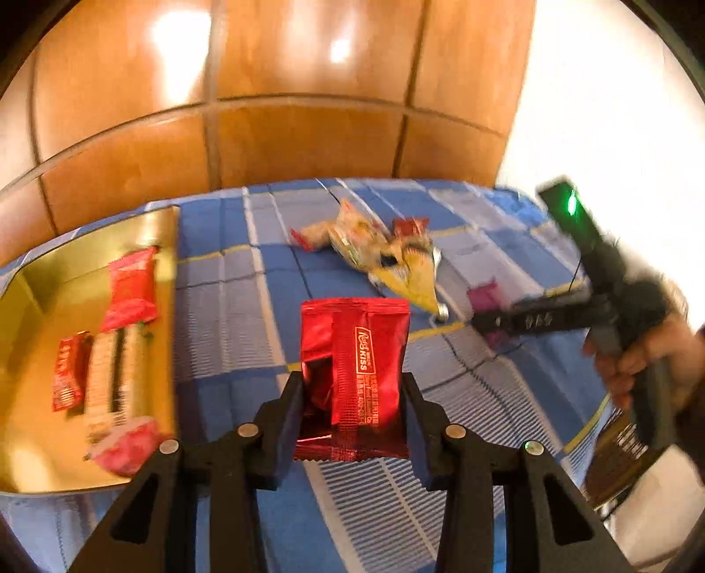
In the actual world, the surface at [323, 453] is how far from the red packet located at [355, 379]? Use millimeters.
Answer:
My estimate is 33 millimeters.
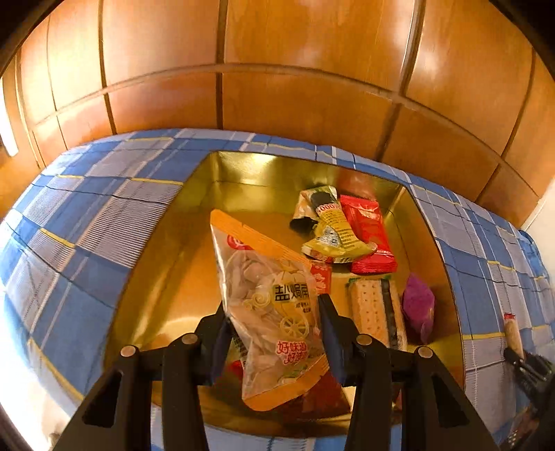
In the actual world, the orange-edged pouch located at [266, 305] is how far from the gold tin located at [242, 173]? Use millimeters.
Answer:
My estimate is 223 millimeters.
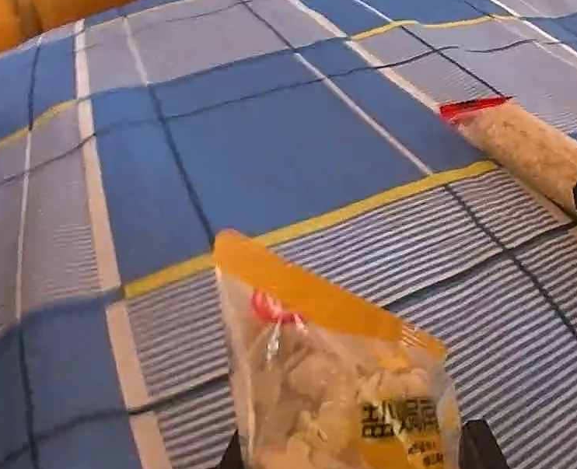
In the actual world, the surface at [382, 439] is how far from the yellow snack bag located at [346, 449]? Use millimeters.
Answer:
My estimate is 8 millimeters.
